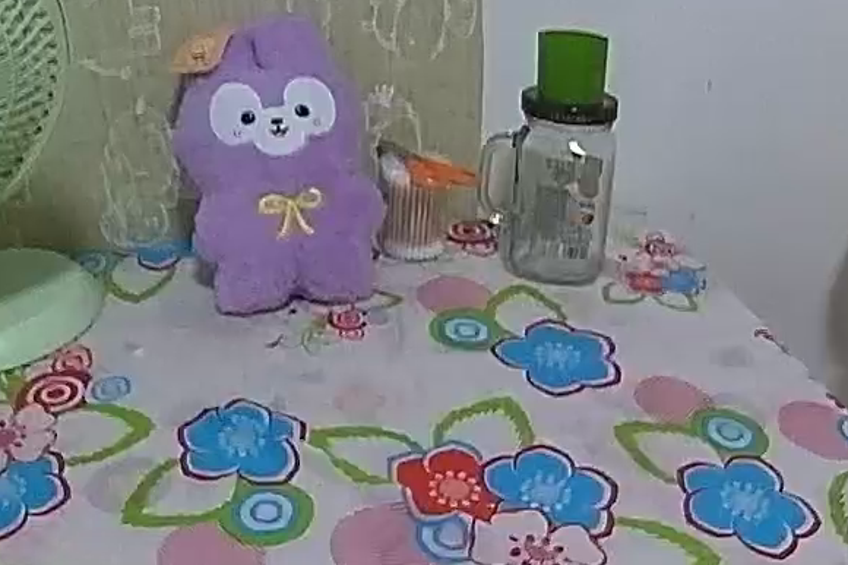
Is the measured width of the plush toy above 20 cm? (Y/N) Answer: N
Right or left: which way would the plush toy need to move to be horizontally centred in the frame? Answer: Right
